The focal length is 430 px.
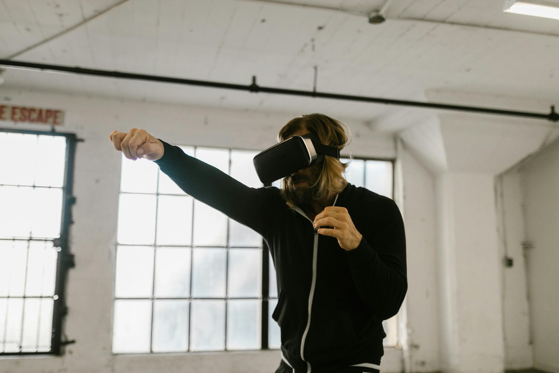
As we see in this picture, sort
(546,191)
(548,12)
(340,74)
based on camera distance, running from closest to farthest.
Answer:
(548,12) < (340,74) < (546,191)

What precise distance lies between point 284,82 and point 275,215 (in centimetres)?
292

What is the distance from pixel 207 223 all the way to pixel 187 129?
1083 mm

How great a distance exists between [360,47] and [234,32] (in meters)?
1.03

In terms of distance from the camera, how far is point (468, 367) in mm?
4871

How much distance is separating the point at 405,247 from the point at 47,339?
4.19m

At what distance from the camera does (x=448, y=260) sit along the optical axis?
511 cm

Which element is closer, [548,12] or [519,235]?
[548,12]

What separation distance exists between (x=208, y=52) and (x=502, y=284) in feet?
14.9

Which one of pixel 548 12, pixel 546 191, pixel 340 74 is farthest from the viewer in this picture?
pixel 546 191

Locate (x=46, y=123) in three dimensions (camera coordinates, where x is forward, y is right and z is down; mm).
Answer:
(4413, -2422, -648)

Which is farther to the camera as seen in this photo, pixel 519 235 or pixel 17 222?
pixel 519 235

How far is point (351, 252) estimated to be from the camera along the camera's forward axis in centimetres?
113

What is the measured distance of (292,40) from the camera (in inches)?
134

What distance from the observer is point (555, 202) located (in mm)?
5388

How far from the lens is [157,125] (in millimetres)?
4744

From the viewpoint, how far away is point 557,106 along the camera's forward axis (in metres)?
4.80

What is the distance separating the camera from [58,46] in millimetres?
3492

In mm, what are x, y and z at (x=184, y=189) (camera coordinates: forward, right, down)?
(1361, -304, 9)

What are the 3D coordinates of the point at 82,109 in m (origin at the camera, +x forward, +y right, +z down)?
(4.55, -2.11, -0.82)

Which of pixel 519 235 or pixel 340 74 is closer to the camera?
pixel 340 74

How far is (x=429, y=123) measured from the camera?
4855mm

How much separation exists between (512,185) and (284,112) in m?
3.19
